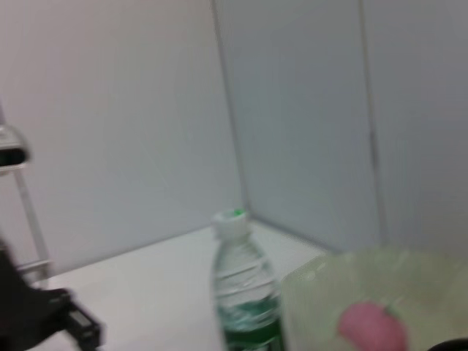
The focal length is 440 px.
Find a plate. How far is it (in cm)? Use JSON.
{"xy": [329, 286], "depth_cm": 53.5}
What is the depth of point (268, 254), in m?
0.733
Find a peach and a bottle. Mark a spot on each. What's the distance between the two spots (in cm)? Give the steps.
Peach: pixel (369, 326), depth ≈ 40.2 cm
Bottle: pixel (241, 286), depth ≈ 37.3 cm
Difference across the image ≈ 12.3 cm
Depth difference = 40.2 - 37.3 = 2.9 cm
Total distance = sqrt(difference across the image^2 + depth difference^2) = sqrt(12.3^2 + 2.9^2) = 12.6 cm
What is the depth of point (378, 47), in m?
0.514
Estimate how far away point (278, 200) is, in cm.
81.1
